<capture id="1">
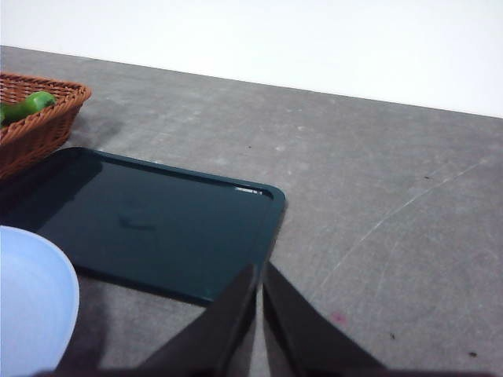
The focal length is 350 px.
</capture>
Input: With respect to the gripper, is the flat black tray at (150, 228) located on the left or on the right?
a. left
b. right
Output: a
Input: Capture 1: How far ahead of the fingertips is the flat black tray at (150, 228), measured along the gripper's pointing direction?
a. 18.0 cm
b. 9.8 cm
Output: a
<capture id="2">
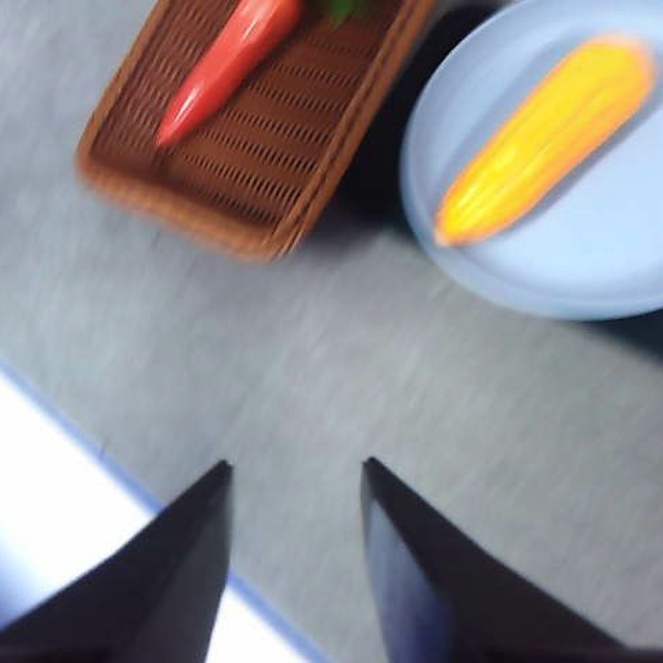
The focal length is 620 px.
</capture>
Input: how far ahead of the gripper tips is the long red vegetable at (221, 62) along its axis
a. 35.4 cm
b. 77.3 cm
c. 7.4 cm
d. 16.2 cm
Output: a
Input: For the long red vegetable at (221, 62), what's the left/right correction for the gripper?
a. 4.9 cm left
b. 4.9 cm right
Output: a
